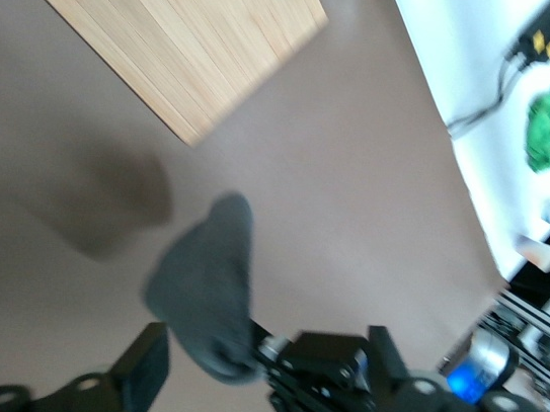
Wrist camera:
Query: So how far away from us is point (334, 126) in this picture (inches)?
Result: It's about 23.3 in away.
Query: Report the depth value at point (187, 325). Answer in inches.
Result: Around 12.9 in.
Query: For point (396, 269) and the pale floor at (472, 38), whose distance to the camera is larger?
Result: Point (396, 269), I'd say.
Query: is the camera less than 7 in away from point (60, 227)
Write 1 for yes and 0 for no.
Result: 0
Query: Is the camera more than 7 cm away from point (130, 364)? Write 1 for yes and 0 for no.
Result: 1
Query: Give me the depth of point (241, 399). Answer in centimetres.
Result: Depth: 75.8 cm.
